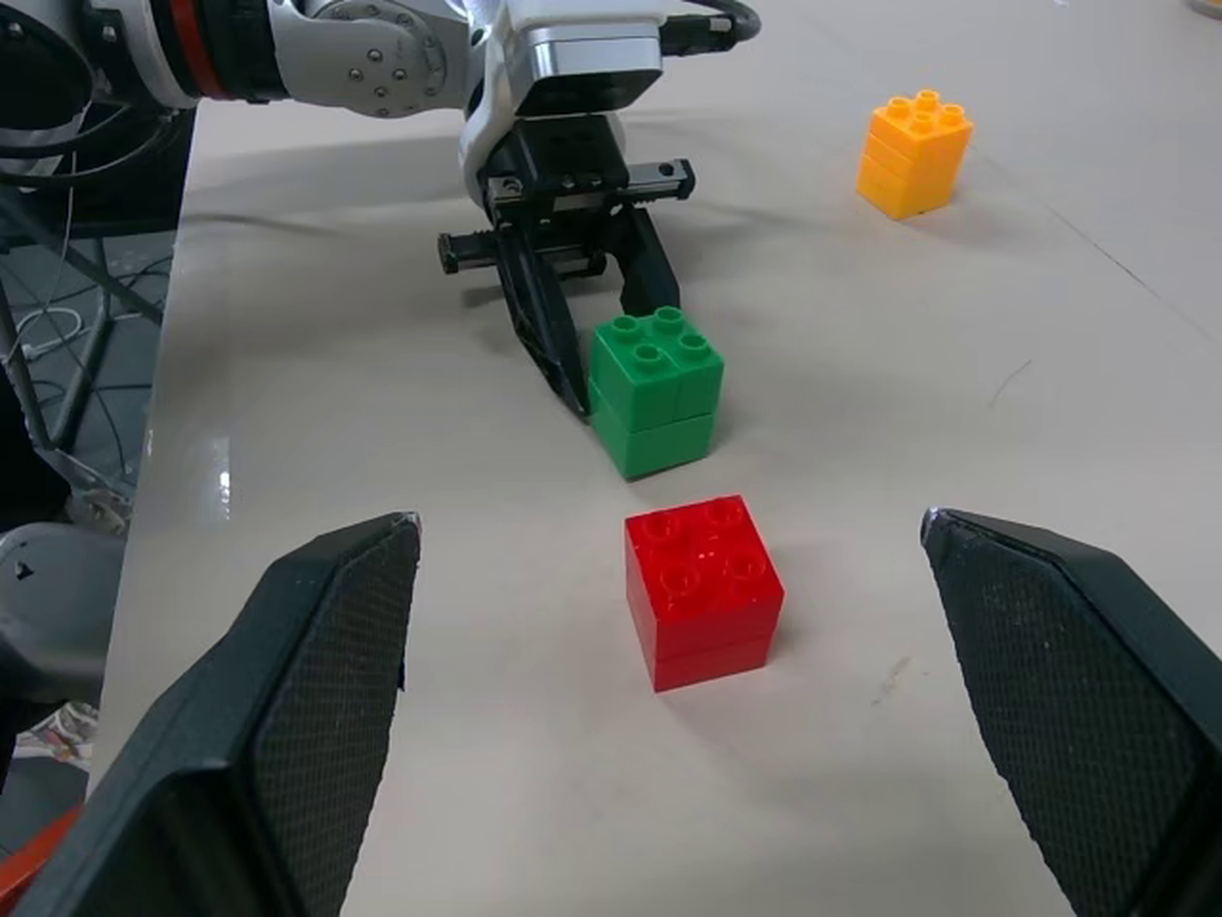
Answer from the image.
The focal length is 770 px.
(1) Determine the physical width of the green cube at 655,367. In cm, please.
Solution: About 4.0cm across.
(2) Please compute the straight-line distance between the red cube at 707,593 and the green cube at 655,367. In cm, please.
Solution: Straight line: 7.1cm.
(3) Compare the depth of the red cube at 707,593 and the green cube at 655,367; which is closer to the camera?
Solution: That would be the red cube.
